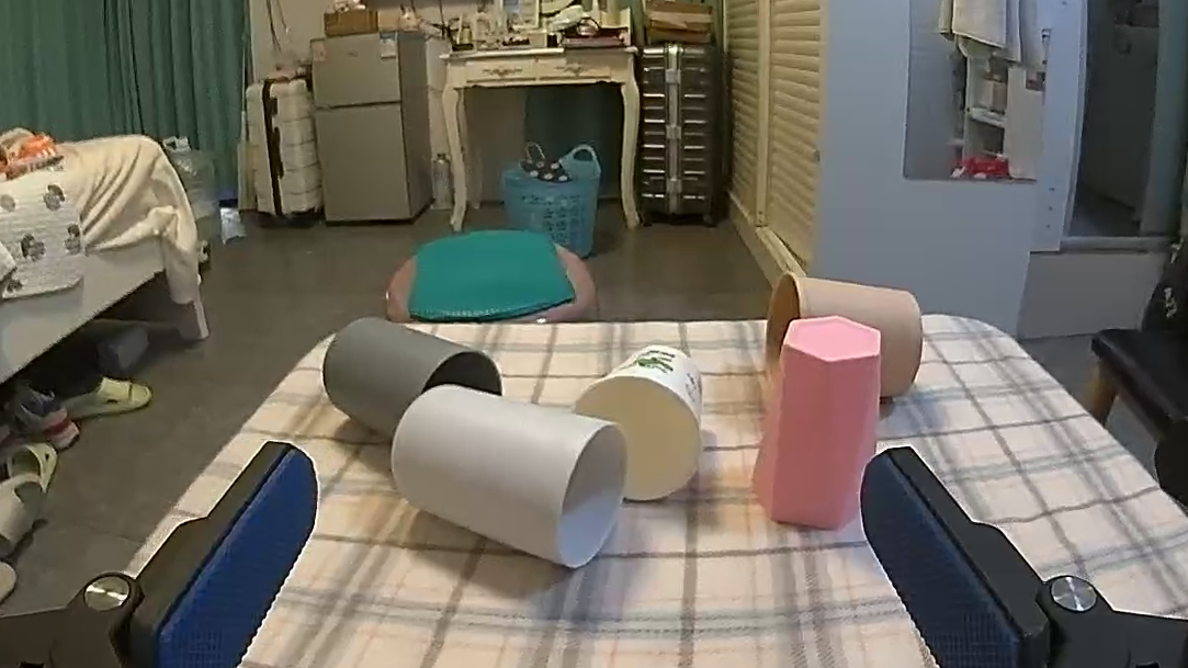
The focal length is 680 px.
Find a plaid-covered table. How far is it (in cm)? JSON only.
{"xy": [612, 629], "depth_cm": 26.2}
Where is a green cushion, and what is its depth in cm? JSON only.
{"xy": [491, 283], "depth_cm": 79.8}
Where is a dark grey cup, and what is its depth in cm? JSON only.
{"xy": [404, 376], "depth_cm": 36.6}
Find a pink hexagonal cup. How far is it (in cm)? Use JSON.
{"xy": [815, 422], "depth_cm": 30.3}
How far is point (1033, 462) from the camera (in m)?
0.337
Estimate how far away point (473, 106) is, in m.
2.832
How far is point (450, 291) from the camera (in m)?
0.775
